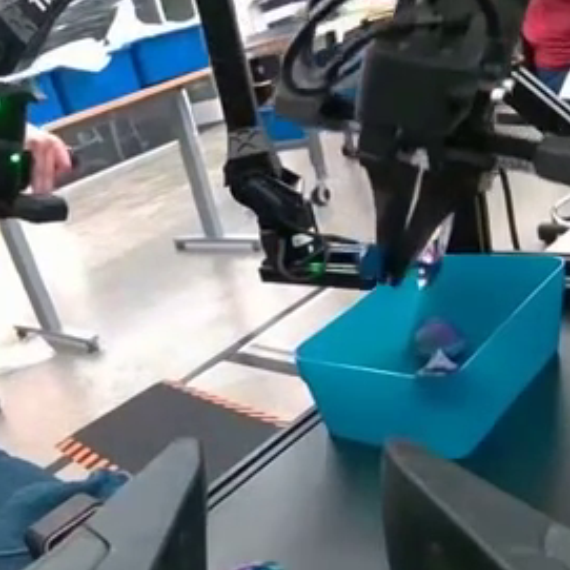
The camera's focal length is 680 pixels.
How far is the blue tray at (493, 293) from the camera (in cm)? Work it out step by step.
Physical span ≈ 19.4 cm
Opposite edges: (323, 417), (559, 306)
Apparent span = √((559 - 323)² + (417 - 306)²) = 261 px
Distance = focal length × physical span / apparent span = 680 × 19.4 / 261 = 50.5 cm
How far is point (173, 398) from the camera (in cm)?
265.5
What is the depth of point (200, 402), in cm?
254.8
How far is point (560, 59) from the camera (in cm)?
212.6
